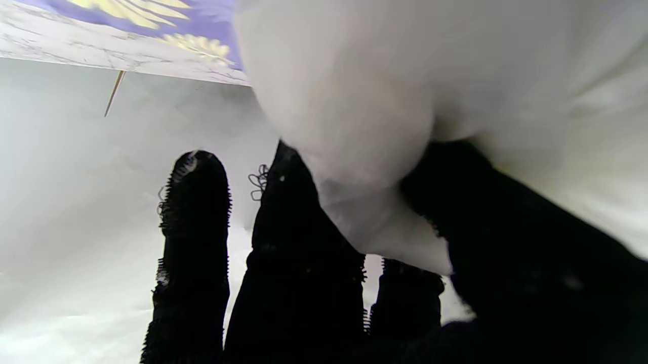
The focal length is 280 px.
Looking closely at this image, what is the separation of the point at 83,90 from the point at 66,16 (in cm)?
30.4

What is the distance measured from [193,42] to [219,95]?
1.037ft

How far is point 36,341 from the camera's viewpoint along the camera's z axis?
1.394 ft

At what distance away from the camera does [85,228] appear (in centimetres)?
43.7

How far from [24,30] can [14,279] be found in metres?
0.396

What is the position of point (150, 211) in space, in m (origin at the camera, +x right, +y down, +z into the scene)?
(-0.291, 0.047, 0.479)

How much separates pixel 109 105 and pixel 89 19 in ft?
1.016

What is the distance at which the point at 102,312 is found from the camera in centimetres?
47.0

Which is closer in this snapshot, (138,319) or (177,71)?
(177,71)

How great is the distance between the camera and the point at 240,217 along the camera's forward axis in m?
0.574

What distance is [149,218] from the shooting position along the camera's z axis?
18.87 inches

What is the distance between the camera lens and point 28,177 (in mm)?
397

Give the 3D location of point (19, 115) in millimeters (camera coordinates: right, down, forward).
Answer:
(-420, -98, 381)

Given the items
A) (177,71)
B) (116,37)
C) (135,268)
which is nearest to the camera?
(116,37)

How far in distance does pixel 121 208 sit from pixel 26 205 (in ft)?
0.388

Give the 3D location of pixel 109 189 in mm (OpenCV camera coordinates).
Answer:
(-339, 9, 447)

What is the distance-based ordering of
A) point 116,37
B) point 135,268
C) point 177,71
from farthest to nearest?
point 135,268, point 177,71, point 116,37

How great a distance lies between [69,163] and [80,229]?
106mm

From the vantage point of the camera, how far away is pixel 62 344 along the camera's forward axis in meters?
0.447

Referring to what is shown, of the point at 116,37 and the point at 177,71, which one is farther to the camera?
the point at 177,71

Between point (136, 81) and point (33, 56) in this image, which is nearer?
point (33, 56)

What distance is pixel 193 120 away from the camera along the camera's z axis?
0.501 m

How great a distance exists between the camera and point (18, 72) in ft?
1.213
